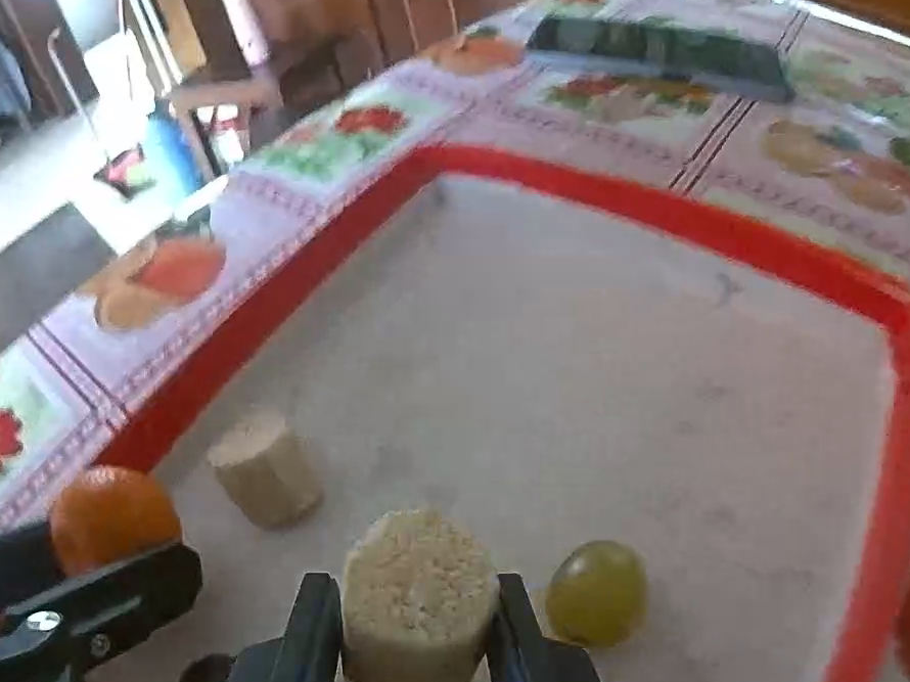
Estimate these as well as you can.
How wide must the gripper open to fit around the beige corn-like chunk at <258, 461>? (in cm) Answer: 2.5
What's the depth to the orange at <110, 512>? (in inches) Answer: 5.5
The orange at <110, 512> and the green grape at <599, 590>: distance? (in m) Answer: 0.117
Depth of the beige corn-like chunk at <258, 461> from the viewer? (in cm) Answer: 16.5
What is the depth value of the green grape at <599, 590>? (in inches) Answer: 5.2
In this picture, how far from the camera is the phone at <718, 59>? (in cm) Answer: 29.4
